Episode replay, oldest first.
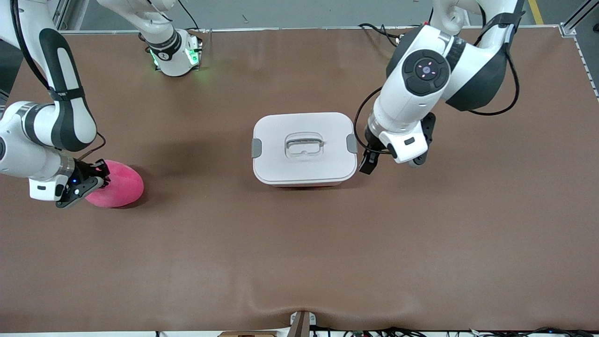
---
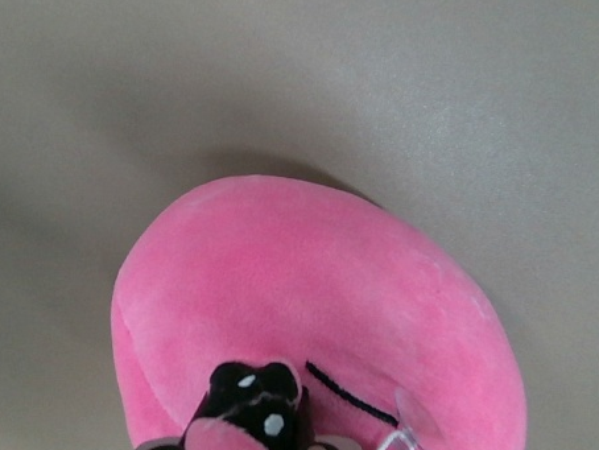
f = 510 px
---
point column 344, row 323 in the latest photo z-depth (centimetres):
18.9
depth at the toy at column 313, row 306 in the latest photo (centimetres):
19.0
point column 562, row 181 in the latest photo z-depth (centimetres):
26.0
